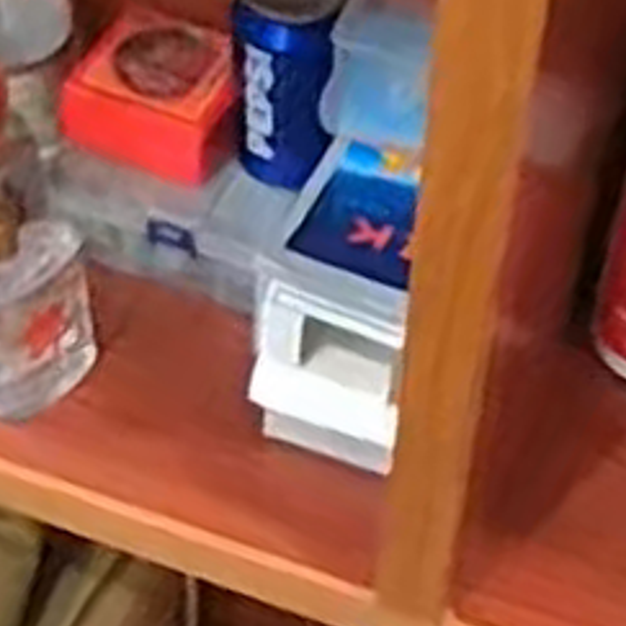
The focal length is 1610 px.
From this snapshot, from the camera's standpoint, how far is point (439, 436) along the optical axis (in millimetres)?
650

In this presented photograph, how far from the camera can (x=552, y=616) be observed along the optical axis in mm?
784

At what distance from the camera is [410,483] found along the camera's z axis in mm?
683

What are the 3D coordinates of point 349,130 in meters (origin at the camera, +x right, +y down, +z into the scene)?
(0.018, -0.089, 0.793)

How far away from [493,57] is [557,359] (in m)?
0.375

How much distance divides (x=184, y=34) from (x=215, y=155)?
0.069 m

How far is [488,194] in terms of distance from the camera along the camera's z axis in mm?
555

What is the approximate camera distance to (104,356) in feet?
2.868

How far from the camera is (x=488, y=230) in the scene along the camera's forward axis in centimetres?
56.6

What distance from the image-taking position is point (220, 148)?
0.873 meters

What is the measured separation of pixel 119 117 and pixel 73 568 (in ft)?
1.228

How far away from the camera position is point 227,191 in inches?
34.76

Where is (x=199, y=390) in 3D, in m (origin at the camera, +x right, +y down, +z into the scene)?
(-0.061, 0.042, 0.869)

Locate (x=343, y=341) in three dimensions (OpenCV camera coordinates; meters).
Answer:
(0.015, 0.014, 0.781)

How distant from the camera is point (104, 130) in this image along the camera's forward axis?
2.966 feet

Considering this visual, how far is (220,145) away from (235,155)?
1.0 centimetres

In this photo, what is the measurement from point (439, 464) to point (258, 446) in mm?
205
